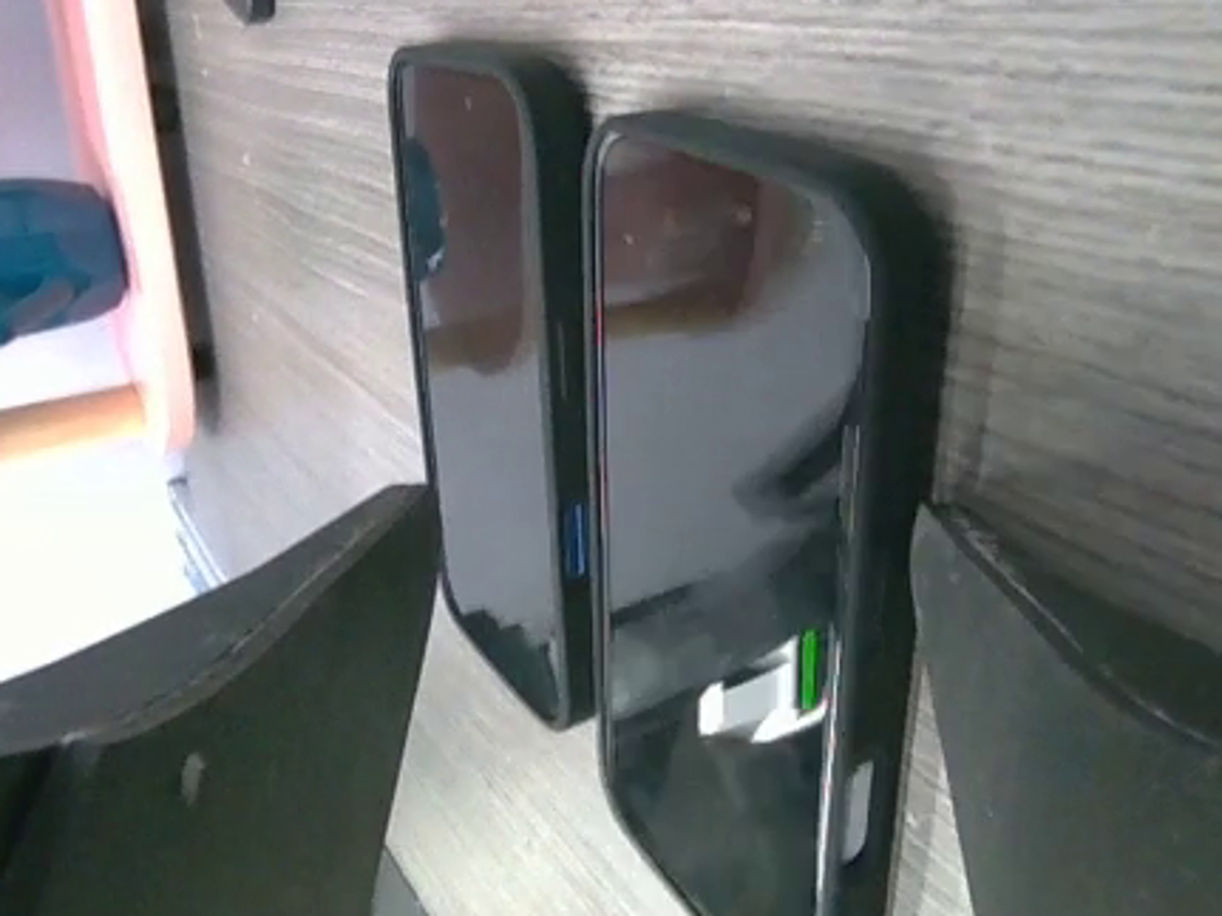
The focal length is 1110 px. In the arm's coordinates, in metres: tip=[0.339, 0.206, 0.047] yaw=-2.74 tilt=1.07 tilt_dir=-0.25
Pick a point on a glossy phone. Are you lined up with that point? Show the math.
Glossy phone: at (730, 562)
Going straight down, the gripper lands at: (800, 487)
Offset right in the picture ≈ -0.018 m
Offset up in the picture ≈ -0.019 m
Picture right, in the arm's axes = (cos(yaw), sin(yaw)) = (cos(-2.74), sin(-2.74)) = (-0.920, -0.391)
Picture up, in the arm's axes = (-sin(yaw), cos(yaw)) = (0.391, -0.920)
Move = offset right * picture right + offset up * picture up = -0.018 * (-0.920, -0.391) + (-0.019) * (0.391, -0.920) = (0.009, 0.025) m
New position = tip + move = (0.339, 0.206) + (0.009, 0.025) = (0.348, 0.231) m
Distance to move = sqrt(0.009^2 + 0.025^2) = 0.027 m
Lined up (within 0.02 m)? 0.027 >= 0.02, so no
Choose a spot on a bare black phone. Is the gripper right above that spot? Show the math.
Bare black phone: at (489, 392)
Going straight down, the gripper lands at: (800, 487)
Offset right in the picture ≈ -0.104 m
Offset up in the picture ≈ -0.013 m (measured parallel to the ground, though from here the point appears above the landing spot)
Picture right, in the arm's axes = (cos(yaw), sin(yaw)) = (cos(-2.74), sin(-2.74)) = (-0.920, -0.391)
Picture up, in the arm's axes = (-sin(yaw), cos(yaw)) = (0.391, -0.920)
Move = offset right * picture right + offset up * picture up = -0.104 * (-0.920, -0.391) + (-0.013) * (0.391, -0.920) = (0.091, 0.053) m
New position = tip + move = (0.339, 0.206) + (0.091, 0.053) = (0.430, 0.259) m
Distance to move = sqrt(0.091^2 + 0.053^2) = 0.105 m
Lined up (within 0.02 m)? 0.105 >= 0.02, so no
